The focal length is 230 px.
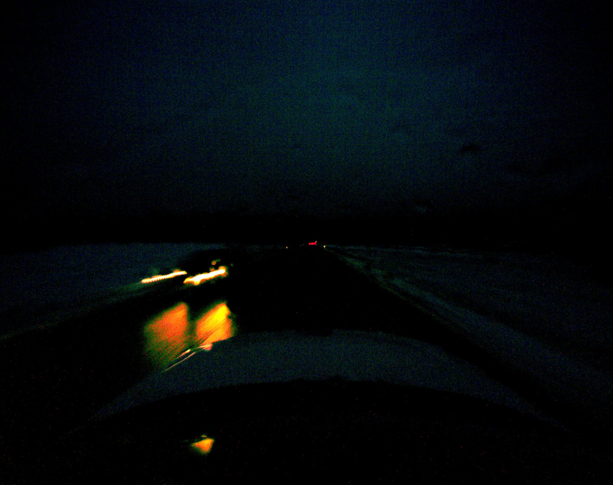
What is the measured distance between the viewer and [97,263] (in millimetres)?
16351

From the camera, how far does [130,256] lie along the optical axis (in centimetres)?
2281

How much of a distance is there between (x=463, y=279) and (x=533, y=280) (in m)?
6.31

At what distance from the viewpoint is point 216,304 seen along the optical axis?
6.00 meters

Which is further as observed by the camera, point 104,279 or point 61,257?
point 61,257

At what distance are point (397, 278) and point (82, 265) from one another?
19.0m

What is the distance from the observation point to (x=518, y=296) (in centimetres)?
975

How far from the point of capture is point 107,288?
9692mm

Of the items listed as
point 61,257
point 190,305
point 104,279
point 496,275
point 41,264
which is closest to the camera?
point 190,305

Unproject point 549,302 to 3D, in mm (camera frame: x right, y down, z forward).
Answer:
(9174, 2307, 8794)

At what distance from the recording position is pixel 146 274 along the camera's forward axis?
41.4ft

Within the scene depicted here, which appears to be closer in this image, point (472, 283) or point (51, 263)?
point (472, 283)

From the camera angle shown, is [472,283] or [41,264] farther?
[41,264]

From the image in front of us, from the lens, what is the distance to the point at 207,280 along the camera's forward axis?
796 cm

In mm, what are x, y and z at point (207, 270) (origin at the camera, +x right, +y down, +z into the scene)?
(-3607, 1028, 8047)

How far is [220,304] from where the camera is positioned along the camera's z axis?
6055 millimetres

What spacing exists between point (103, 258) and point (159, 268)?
420 inches

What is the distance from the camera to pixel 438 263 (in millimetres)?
26054

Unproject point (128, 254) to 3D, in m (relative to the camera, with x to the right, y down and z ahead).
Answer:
(-20.26, 1.49, 25.49)

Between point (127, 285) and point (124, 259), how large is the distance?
40.4 ft

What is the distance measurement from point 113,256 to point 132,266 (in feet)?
35.8

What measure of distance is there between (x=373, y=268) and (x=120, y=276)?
540 inches

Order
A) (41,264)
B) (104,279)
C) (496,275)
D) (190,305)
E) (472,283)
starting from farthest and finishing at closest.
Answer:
(496,275), (41,264), (472,283), (104,279), (190,305)
